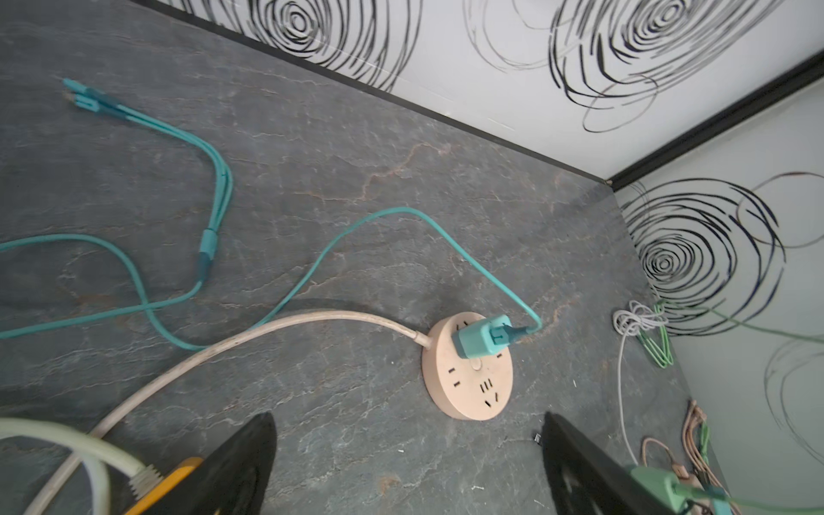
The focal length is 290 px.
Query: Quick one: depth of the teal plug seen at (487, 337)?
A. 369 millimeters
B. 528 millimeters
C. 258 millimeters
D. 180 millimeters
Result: C
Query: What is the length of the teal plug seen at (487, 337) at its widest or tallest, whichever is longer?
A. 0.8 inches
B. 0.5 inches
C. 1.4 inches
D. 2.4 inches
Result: D
